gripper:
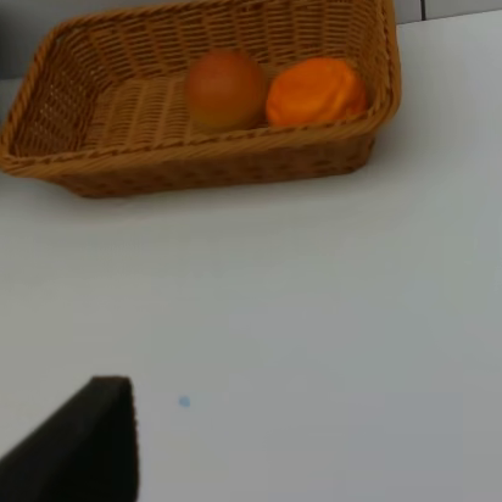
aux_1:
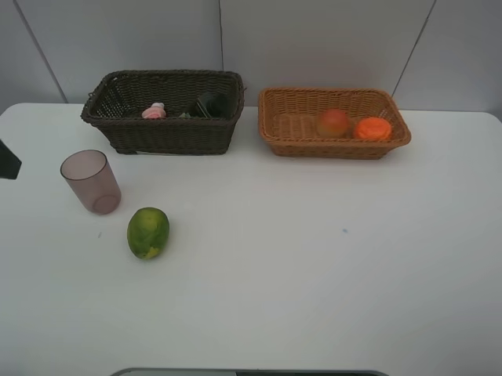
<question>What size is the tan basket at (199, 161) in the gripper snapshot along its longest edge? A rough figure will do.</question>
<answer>About 29 cm</answer>
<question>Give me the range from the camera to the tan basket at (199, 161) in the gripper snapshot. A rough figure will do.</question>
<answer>About 51 cm</answer>
